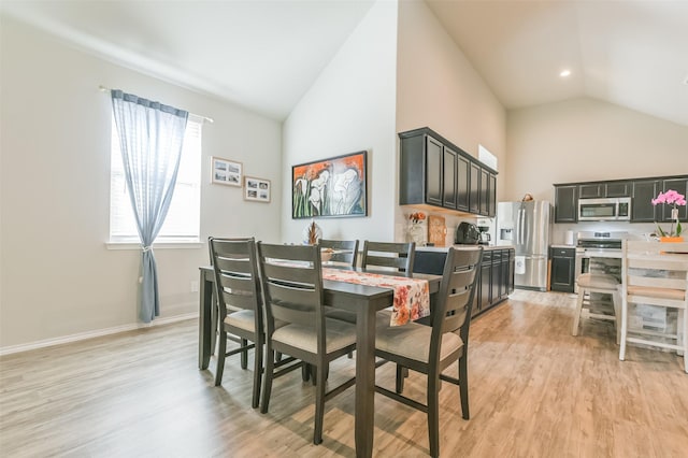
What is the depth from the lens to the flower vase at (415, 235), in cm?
378.1
